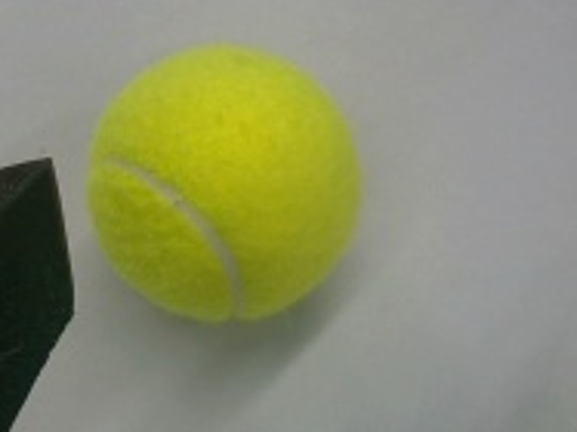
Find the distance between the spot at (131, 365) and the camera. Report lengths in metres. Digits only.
0.180
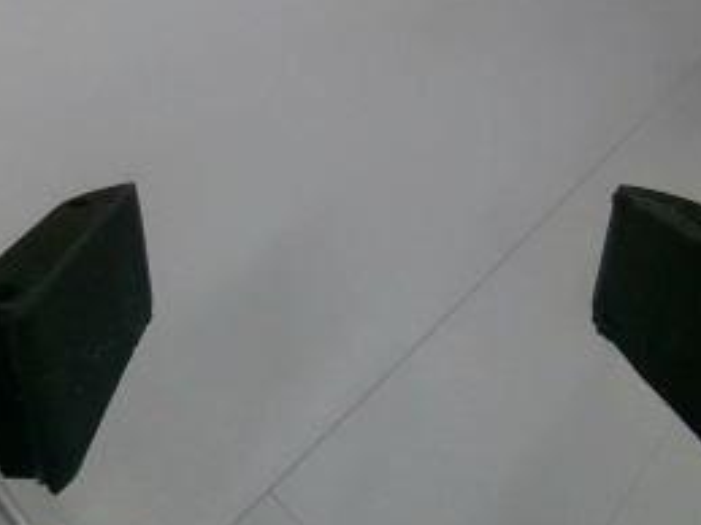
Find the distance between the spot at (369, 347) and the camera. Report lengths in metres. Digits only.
0.227
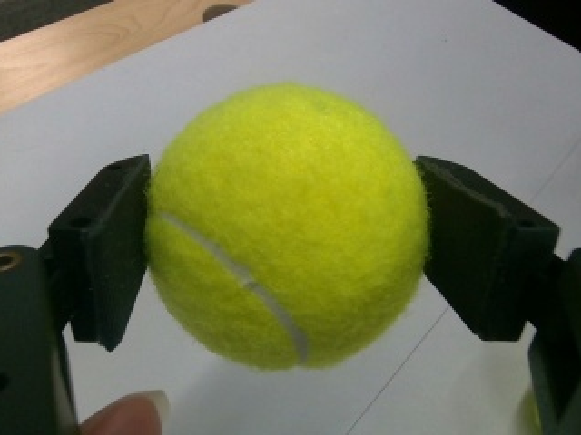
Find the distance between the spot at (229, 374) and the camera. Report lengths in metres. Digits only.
0.204
